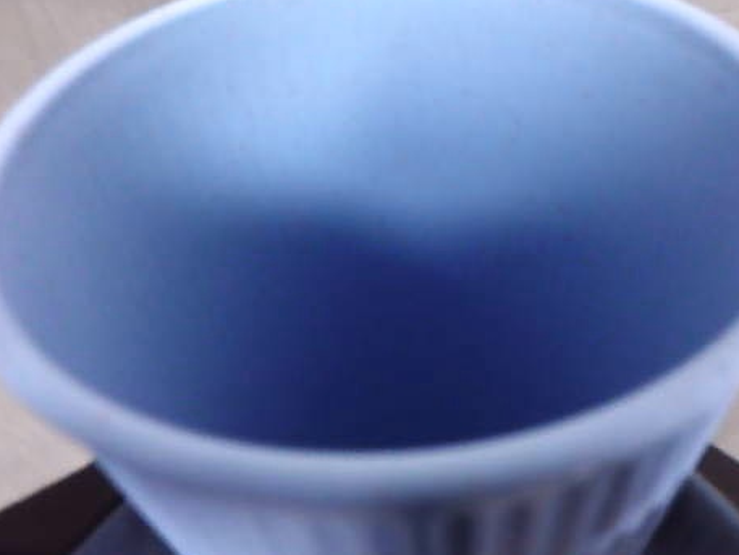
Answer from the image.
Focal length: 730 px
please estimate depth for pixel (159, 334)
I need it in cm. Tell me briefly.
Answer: Somewhere near 10.0 centimetres.
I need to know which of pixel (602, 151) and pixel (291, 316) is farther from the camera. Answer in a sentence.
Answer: My answer is pixel (291, 316).
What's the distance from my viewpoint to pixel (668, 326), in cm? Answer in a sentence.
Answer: It's about 9.2 centimetres away.
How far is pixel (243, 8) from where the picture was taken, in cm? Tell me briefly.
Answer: Estimated at 10.0 centimetres.
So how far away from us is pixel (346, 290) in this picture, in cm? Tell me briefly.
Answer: Roughly 12.6 centimetres.
